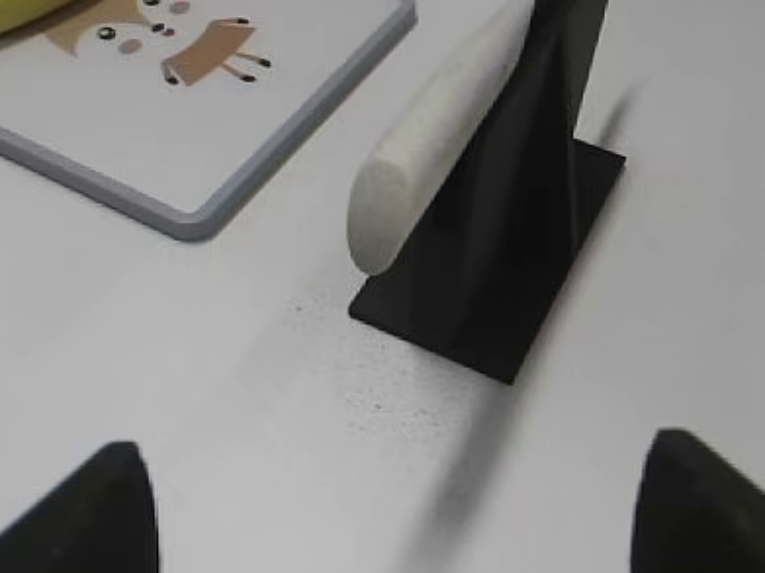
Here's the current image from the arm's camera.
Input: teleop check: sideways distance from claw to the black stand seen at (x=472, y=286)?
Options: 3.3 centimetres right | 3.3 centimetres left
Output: 3.3 centimetres right
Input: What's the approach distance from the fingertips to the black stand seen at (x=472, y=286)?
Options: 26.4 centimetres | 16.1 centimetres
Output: 26.4 centimetres
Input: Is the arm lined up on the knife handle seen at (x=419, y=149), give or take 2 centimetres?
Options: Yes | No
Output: Yes
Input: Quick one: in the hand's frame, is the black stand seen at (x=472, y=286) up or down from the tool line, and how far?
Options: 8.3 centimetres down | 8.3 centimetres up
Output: 8.3 centimetres down
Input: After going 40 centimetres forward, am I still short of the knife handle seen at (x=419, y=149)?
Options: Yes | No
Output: No
